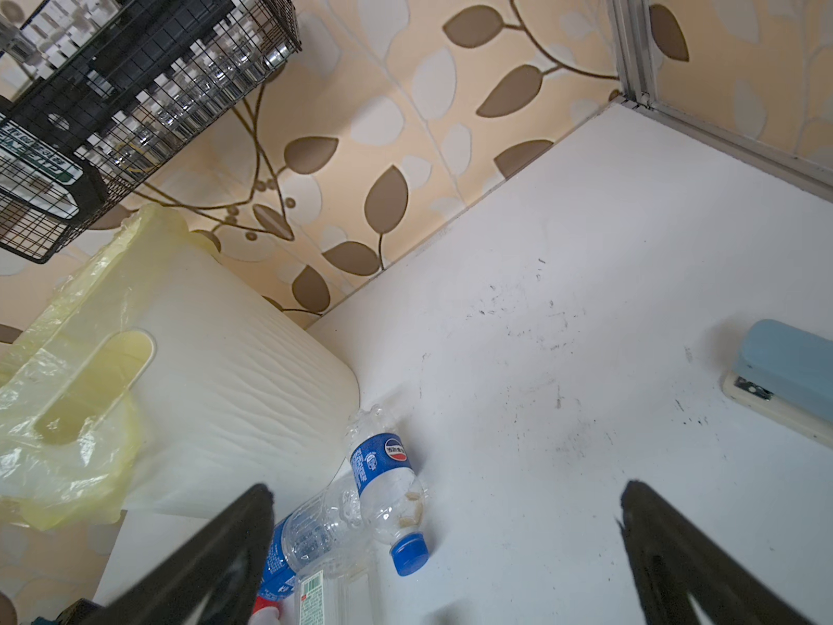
If the photo were cut vertically halfway between the blue label near column 379, row 457 and the green-and-white label near column 56, row 170, would the blue label near column 379, row 457 be on the right or left piece?
right
Starting at the green-and-white label near column 56, row 170 in the picture, which direction, right or left, leads horizontally to the bottle near column 389, row 487?
right
